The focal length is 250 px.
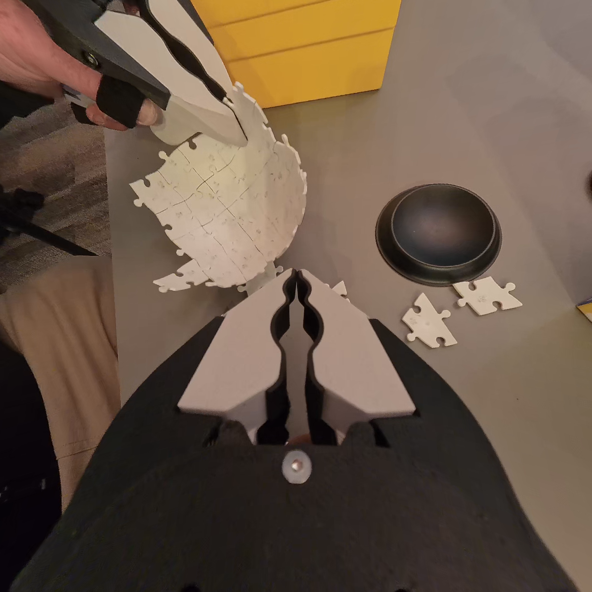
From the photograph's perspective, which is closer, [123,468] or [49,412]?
[123,468]

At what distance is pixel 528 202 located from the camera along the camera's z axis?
0.192 m

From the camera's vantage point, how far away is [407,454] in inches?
2.18

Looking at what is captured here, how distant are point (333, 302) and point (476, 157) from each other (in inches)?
8.34

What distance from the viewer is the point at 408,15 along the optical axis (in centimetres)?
27.6

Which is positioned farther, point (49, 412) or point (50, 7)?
point (49, 412)

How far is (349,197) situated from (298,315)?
116 millimetres

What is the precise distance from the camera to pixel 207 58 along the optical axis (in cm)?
16.5

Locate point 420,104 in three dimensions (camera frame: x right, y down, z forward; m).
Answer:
(0.119, -0.183, 0.237)

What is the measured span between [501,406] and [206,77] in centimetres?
28.6

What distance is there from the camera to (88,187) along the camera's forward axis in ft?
4.258

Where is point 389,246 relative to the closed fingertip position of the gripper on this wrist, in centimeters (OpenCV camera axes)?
(7.3, -2.4, 4.1)

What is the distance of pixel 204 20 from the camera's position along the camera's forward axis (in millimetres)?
195

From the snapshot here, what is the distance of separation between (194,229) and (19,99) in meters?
0.145

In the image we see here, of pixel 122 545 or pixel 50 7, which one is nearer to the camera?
pixel 122 545

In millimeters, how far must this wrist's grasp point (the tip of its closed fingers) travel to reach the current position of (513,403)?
159

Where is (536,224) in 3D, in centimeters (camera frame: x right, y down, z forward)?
(18.0, -5.3, 18.6)

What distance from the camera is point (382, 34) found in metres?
0.206

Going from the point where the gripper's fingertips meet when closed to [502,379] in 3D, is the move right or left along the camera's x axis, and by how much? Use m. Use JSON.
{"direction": "right", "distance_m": 0.133}

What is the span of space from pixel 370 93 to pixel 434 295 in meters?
0.218

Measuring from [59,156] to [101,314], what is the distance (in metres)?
1.838

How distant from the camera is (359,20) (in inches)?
7.73

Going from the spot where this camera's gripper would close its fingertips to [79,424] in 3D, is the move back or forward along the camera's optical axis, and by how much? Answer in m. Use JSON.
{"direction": "forward", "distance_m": 0.056}

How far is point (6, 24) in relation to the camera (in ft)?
0.426

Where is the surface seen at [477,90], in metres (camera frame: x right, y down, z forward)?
(0.169, -0.191, 0.231)

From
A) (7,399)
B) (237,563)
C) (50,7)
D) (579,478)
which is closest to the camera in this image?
(237,563)

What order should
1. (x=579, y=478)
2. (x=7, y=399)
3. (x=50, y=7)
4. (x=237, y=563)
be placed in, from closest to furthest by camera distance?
(x=237, y=563) < (x=50, y=7) < (x=579, y=478) < (x=7, y=399)
